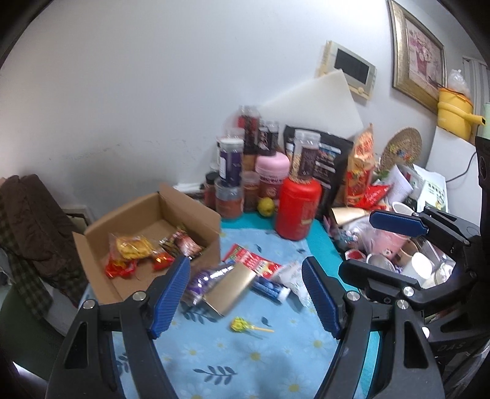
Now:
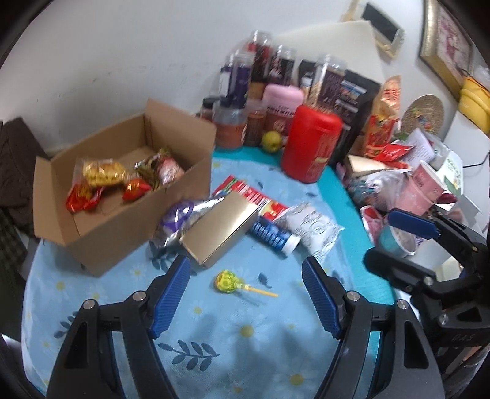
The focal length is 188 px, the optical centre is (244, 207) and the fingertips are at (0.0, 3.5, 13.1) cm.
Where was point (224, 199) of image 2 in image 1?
[232, 268]
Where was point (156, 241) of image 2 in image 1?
[187, 301]
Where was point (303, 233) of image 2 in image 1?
[291, 285]
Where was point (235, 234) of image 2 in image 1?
[242, 291]
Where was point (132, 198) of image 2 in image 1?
[161, 268]
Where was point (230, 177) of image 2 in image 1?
[235, 245]
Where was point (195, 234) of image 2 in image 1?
[213, 294]
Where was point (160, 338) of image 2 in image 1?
[195, 365]
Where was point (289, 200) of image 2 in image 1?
[282, 259]
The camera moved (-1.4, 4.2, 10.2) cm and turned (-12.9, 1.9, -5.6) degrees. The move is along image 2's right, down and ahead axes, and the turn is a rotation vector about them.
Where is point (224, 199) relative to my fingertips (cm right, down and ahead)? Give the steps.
Match in image 1: (232, 268)
Lens distortion: too large to triangulate
Depth by eye ≈ 23.9 cm
Right of the camera = (x - centre x) × depth / focal length = (224 - 244) × 23.9 / 188 = -2.5 cm
Down from the camera = (y - centre y) × depth / focal length = (199 - 207) × 23.9 / 188 = -1.0 cm
Offset = (right, down, depth) - fingertips = (-2.5, -1.0, 23.9) - (0.0, 3.5, 13.1) = (-2.5, -4.5, 10.8) cm
If I closed now, would that point be between the fingertips? no
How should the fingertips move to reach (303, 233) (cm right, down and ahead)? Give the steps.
Match in image 1: (291, 285)
Lens distortion: too large to triangulate
Depth by eye ≈ 24.9 cm
Right of the camera ≈ 8.1 cm
Down from the camera ≈ 3.5 cm
Offset = (right, down, depth) - fingertips = (8.1, 3.5, 24.9) - (0.0, 3.5, 13.1) = (8.1, 0.0, 11.8) cm
If I closed now, would that point be between the fingertips? no
